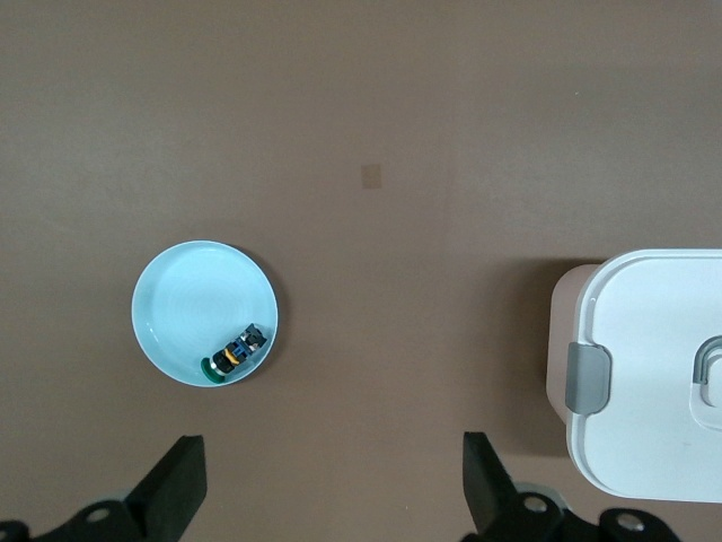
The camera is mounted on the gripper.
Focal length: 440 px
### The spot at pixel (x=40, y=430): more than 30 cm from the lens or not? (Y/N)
Y

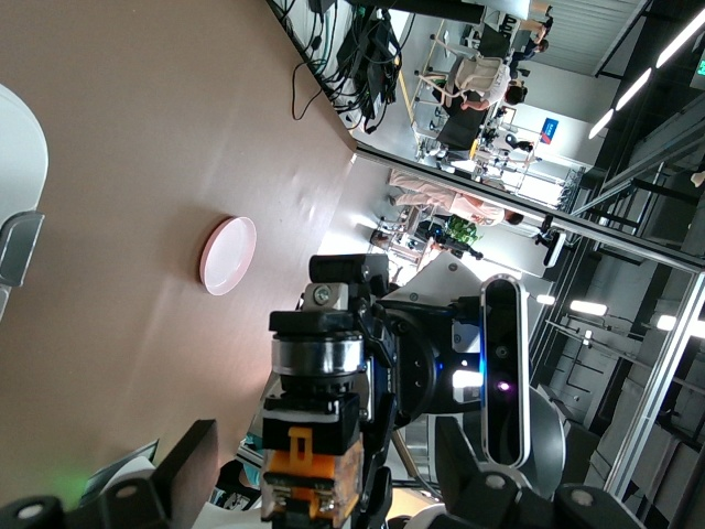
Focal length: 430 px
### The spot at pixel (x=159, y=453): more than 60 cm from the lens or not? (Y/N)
Y

